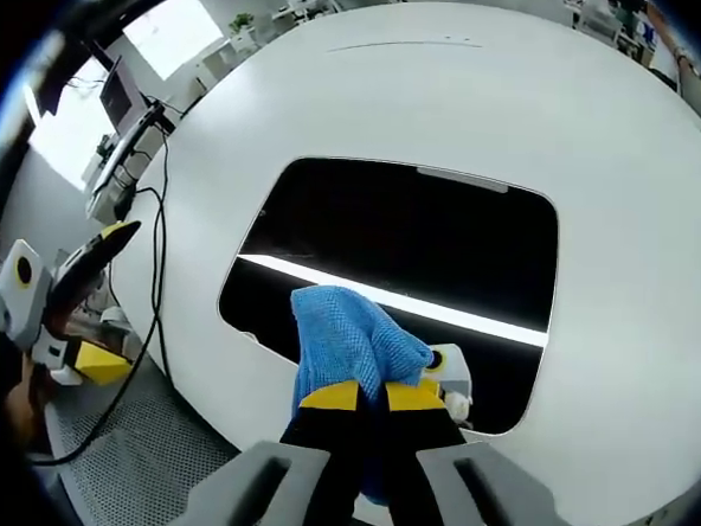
How much further from the lens than point (x=328, y=329) is point (x=482, y=172)? (Unit: inches) Number only. Answer: 1.7
what is distance of point (x=477, y=179) to the camera
(Unit: inches) Number only. Answer: 6.2
Range to point (x=192, y=365)? (Unit: inches) Number only. Answer: 7.0
Which one is closer up, point (x=346, y=62) or point (x=548, y=162)? Answer: point (x=548, y=162)
How far does the camera sit from point (x=150, y=269)? (Unit: inches) Number only. Answer: 10.2
